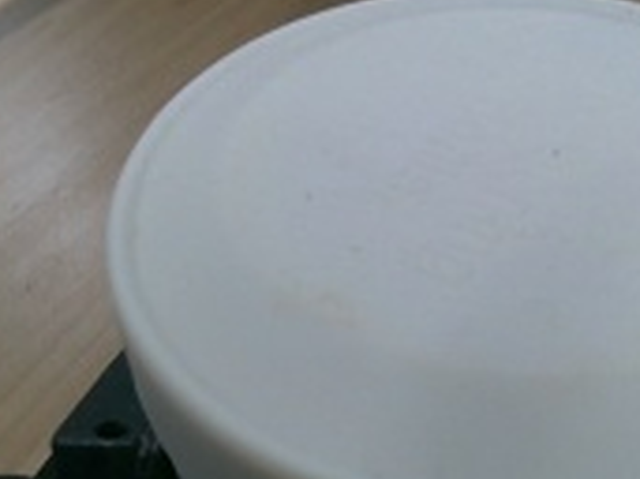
**Question:** What's the camera depth reading for the jar at (525, 357)?
[1] 1.2 cm
[2] 2.6 cm
[3] 5.6 cm
[4] 0.6 cm
**Answer:** [3]

**Question:** Find the depth of the white lid at (525, 260).
[1] 6.2 cm
[2] 3.9 cm
[3] 15.9 cm
[4] 9.9 cm
**Answer:** [1]

**Question:** Depth estimate for the surface at (181, 383), please.
[1] 0.7 cm
[2] 5.7 cm
[3] 1.4 cm
[4] 2.9 cm
**Answer:** [2]

**Question:** What is the distance between the surface at (615, 16) and the jar at (525, 357), measured point to point?
[1] 2.3 cm
[2] 0.6 cm
[3] 4.5 cm
[4] 1.2 cm
**Answer:** [3]

**Question:** does the surface at (529, 293) sit further than 2.7 cm away from the lens
[1] Yes
[2] No
**Answer:** [1]

**Question:** What distance is the surface at (480, 46) from the camera at?
[1] 13.6 cm
[2] 4.9 cm
[3] 2.9 cm
[4] 8.2 cm
**Answer:** [4]

